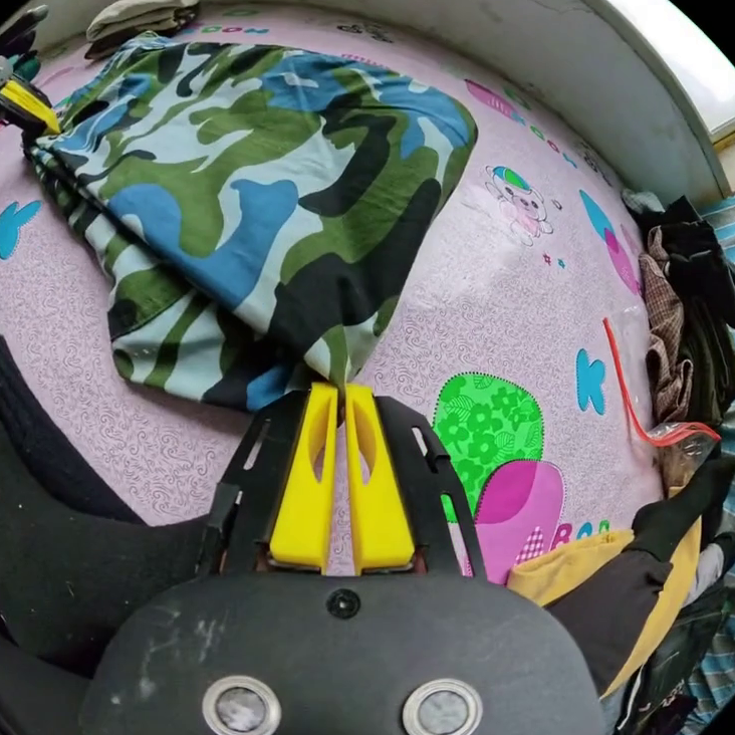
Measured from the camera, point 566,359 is twenty-nine centimetres away.
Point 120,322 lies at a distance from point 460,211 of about thirty-three centimetres.
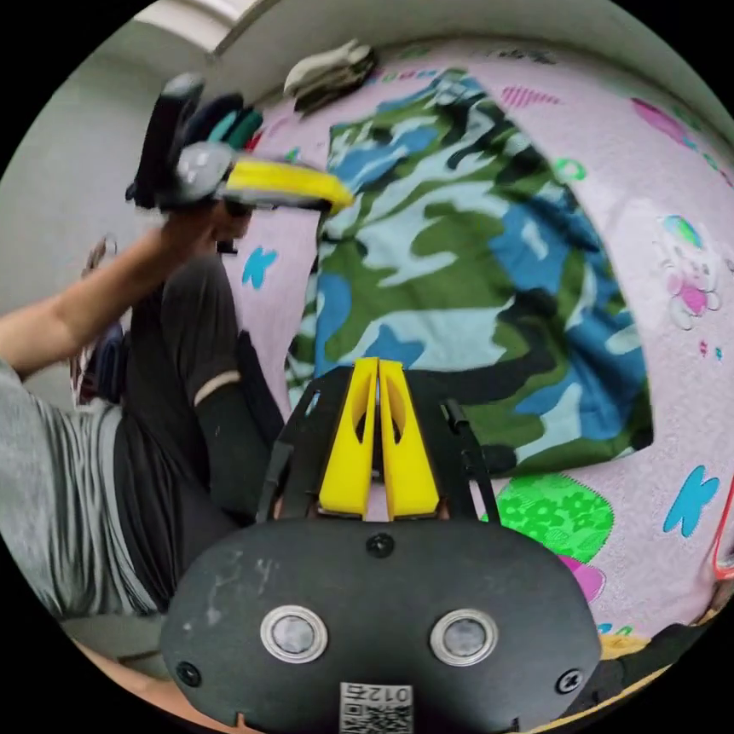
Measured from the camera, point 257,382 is thirty-three centimetres away.
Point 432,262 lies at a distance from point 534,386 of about fourteen centimetres.
